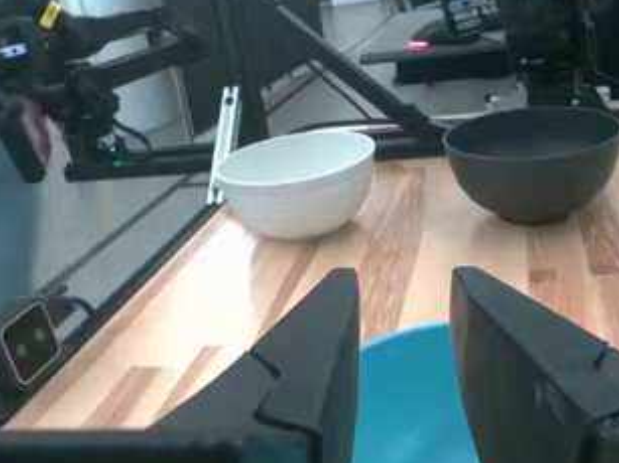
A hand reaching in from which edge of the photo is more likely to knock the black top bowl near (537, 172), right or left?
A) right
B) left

A)

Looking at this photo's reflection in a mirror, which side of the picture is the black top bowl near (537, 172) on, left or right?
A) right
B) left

B)

